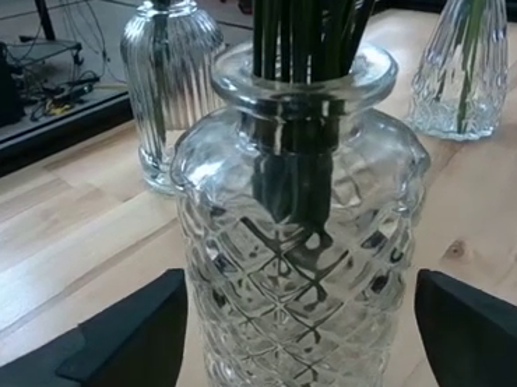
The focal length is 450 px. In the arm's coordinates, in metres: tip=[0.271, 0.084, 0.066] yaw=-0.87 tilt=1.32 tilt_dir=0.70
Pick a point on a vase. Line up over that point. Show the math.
Vase: pixel (301, 165)
Going straight down, the gripper lands at: (304, 288)
Error right in the picture ≈ -0.004 m
Error up in the picture ≈ -0.009 m (measured in the arm's xy plane; from this camera angle, the point appears above the landing spot)
Picture right, in the arm's axes = (cos(yaw), sin(yaw)) = (cos(-0.87), sin(-0.87)) = (0.645, -0.764)
Picture up, in the arm's axes = (-sin(yaw), cos(yaw)) = (0.764, 0.645)
Move = error right × picture right + error up × picture up = -0.004 × (0.645, -0.764) + (-0.009) × (0.764, 0.645) = (-0.009, -0.003) m
New position = tip + move = (0.271, 0.084) + (-0.009, -0.003) = (0.262, 0.081) m
Length of the move = √((-0.009)² + (-0.003)²) = 0.009 m
Lined up before the move (within 0.02 m)? 0.009 < 0.02, so yes
